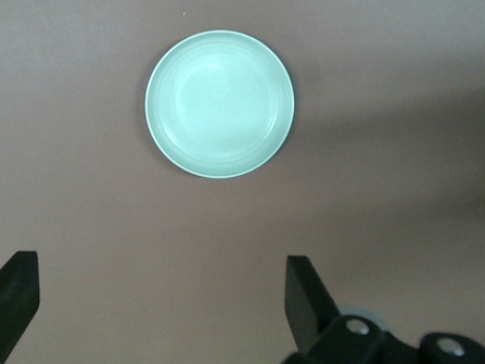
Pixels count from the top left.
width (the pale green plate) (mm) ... 183
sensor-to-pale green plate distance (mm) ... 537
